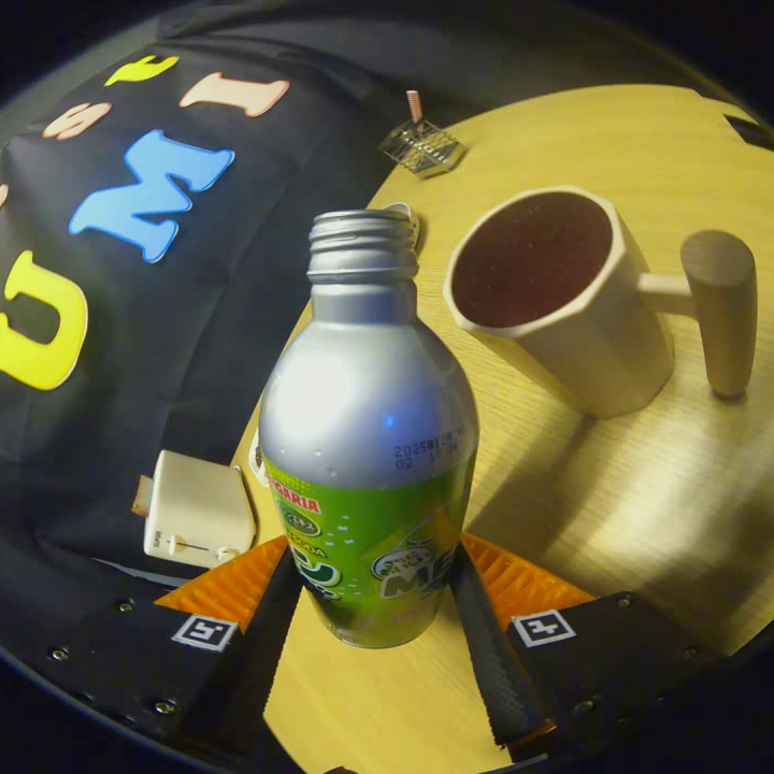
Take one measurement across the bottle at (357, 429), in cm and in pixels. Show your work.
Actual size ≈ 5.8 cm
Edges: (263, 450), (474, 405)
Size in the image = √((474 − 263)² + (450 − 405)²) = 216 px
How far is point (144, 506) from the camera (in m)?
0.41
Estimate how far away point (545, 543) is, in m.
0.18
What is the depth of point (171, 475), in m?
0.43
